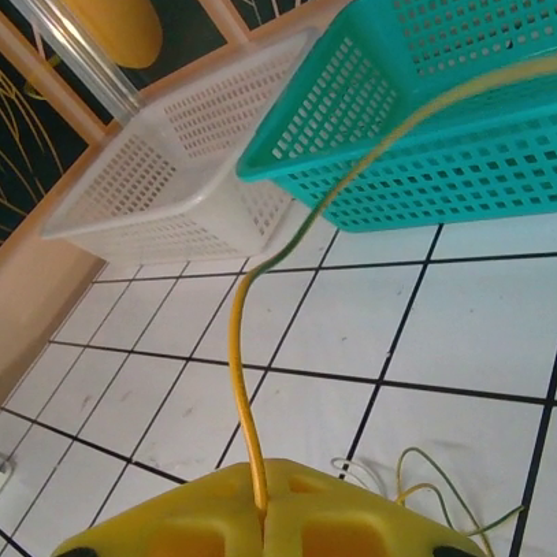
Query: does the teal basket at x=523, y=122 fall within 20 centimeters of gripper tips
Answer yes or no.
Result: No
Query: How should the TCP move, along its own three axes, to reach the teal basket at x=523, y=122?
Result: Right by 13.9 centimeters; up by 2.7 centimeters; forward by 22.0 centimeters
